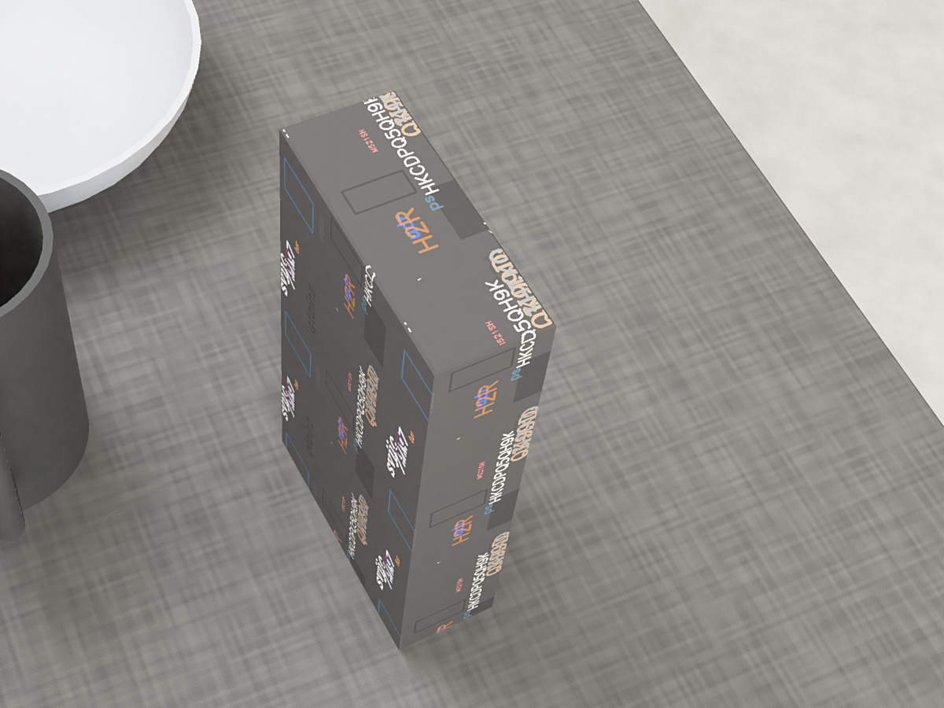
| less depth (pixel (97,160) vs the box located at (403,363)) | the box located at (403,363) |
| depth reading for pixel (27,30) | 69.0 cm |
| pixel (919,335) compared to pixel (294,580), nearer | pixel (294,580) |
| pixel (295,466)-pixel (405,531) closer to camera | pixel (405,531) |
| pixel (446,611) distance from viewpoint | 54.3 cm |
